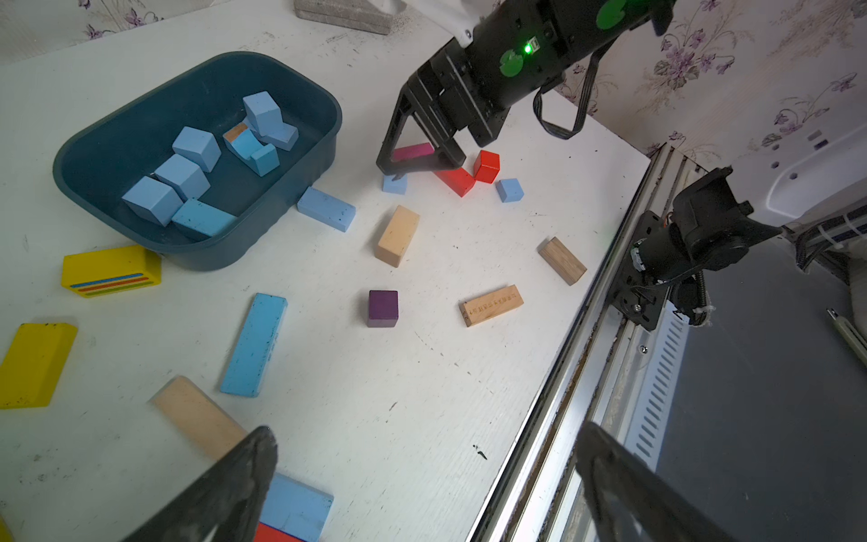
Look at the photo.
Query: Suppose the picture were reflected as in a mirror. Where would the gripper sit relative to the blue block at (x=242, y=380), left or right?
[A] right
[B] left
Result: B
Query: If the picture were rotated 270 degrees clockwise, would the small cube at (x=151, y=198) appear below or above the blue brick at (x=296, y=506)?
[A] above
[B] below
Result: B
